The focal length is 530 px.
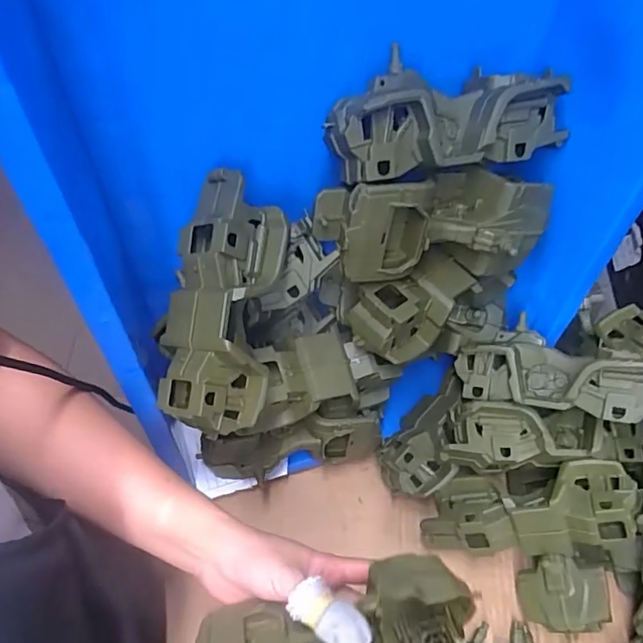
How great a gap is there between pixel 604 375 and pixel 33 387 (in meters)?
0.427

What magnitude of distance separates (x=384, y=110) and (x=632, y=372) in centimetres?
27.3

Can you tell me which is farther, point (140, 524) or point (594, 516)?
point (594, 516)

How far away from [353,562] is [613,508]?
23.4 centimetres

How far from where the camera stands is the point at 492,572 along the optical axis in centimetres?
52.0

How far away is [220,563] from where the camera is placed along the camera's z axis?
0.319m

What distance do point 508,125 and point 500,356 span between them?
0.182 m

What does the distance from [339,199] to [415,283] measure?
0.324 feet

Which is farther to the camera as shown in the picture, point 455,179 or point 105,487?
point 455,179

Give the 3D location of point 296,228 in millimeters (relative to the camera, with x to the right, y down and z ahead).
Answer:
(-21, -66, 431)

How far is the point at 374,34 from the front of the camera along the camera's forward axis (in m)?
0.470

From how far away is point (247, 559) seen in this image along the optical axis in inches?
12.45

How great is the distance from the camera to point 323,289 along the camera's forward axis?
559mm

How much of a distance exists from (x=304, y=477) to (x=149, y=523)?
0.879 feet

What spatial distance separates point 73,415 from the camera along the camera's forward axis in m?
0.342

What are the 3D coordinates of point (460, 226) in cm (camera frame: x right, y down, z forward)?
(10.8, -6.8, 43.5)

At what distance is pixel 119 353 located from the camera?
34.1 cm

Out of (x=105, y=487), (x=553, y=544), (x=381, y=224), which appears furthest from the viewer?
(x=553, y=544)

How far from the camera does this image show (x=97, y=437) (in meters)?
0.339

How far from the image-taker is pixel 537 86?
0.410m

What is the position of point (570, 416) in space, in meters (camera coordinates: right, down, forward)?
(0.238, 0.097, 0.502)

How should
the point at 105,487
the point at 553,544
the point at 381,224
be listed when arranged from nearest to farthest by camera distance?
the point at 105,487 → the point at 381,224 → the point at 553,544
